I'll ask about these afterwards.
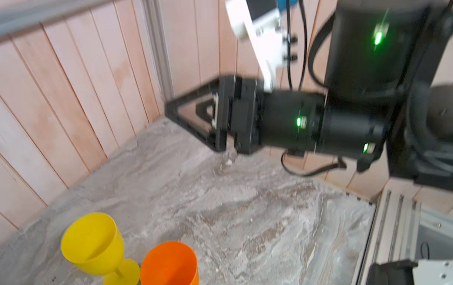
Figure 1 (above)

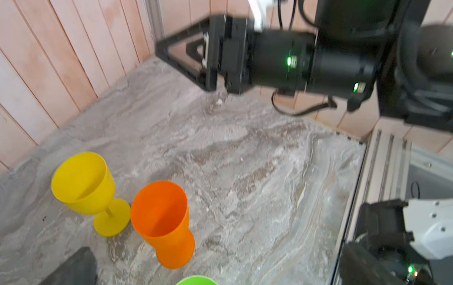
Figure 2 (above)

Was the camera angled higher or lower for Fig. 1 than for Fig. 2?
Higher.
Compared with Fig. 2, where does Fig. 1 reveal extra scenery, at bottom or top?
Top.
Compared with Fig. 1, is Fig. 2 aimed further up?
No.
